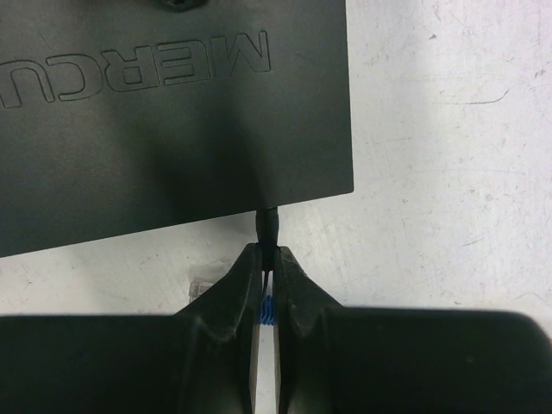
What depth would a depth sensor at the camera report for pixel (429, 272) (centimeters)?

about 18.5 centimetres

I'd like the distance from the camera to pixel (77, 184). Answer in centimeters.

about 11.1 centimetres

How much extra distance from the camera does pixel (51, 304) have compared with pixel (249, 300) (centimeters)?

about 5.3 centimetres

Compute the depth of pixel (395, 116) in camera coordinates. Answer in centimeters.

about 15.1 centimetres

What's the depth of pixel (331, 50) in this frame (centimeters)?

about 11.1 centimetres

